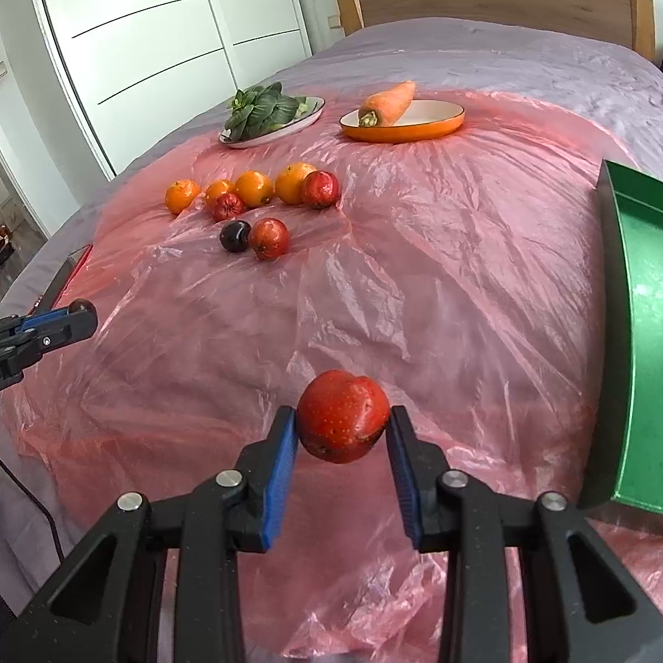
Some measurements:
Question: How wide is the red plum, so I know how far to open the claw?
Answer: 3.0 cm

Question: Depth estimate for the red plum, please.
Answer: 10.5 cm

